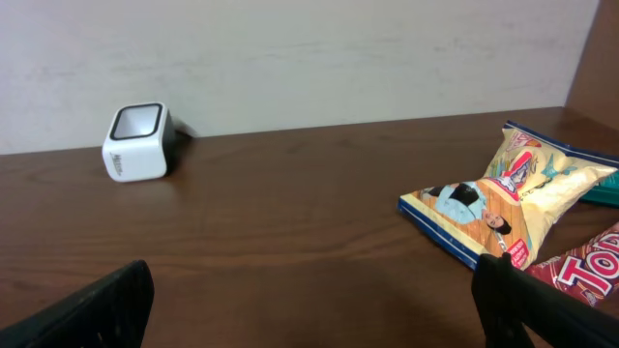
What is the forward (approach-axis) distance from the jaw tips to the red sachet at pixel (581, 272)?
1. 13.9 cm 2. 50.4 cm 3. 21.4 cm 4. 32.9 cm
1.
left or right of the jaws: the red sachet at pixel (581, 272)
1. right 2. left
1.
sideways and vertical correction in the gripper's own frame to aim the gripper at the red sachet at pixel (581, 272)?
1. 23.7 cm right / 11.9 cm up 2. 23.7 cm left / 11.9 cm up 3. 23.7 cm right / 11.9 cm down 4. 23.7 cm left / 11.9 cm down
3.
